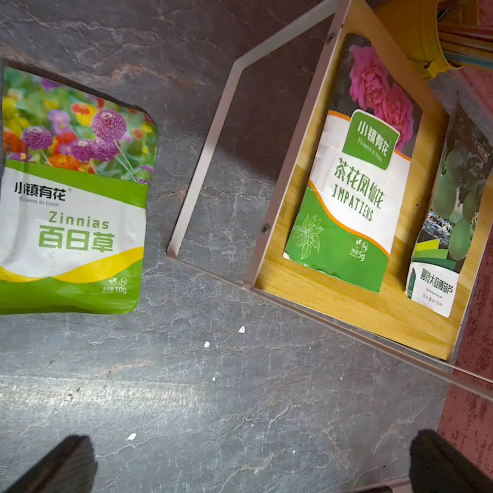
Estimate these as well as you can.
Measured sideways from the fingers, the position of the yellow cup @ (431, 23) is 7.5 in right.
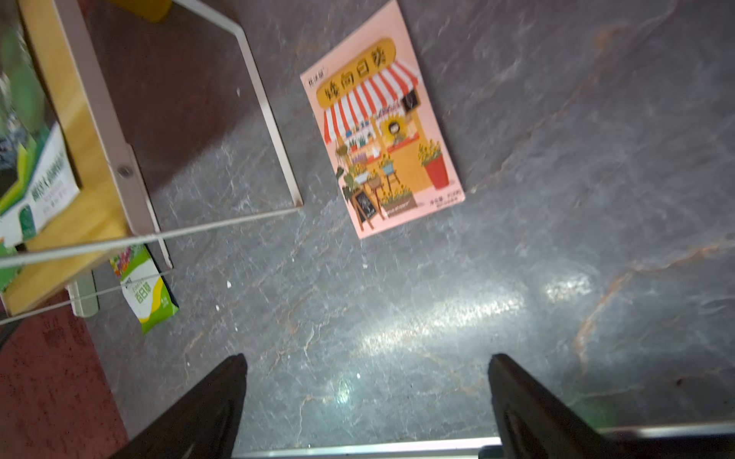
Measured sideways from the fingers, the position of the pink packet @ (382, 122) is 0.6 in right.
